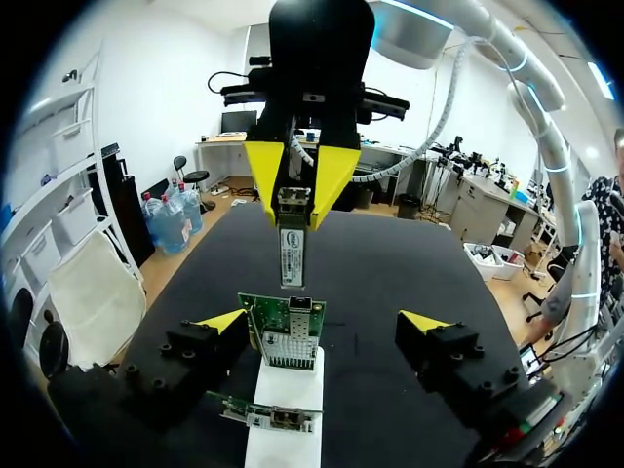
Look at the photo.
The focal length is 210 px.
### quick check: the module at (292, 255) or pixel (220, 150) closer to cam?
The module at (292, 255).

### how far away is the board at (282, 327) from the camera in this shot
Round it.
~16 cm.

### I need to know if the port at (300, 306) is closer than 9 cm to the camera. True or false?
False.

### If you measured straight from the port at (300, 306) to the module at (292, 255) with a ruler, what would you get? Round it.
~4 cm.

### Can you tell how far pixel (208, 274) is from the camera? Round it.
~34 cm.

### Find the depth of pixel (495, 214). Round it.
~138 cm.

